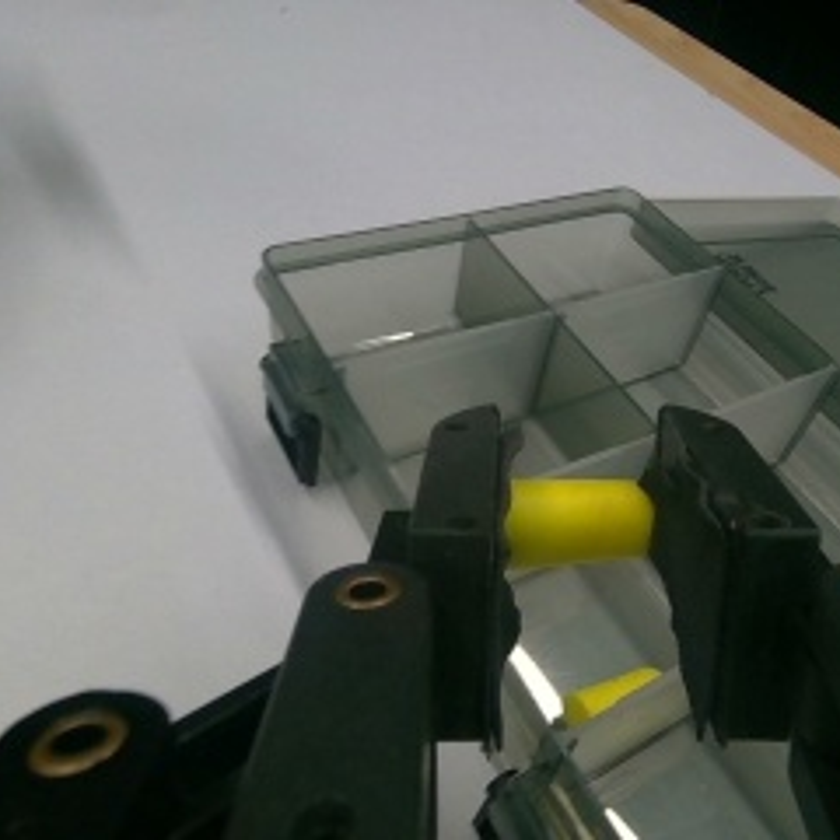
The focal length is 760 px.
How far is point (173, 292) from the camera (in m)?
0.250
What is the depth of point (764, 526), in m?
0.079
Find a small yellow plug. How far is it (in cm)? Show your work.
Pixel: (572, 523)
Edge pixels: (579, 481), (579, 561)
Apparent span = 561 - 481 = 80 px
True span ~ 1.1 cm
Depth = focal length * true span / apparent span = 760 * 1.1 / 80 = 10.5 cm
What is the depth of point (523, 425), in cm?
23.0
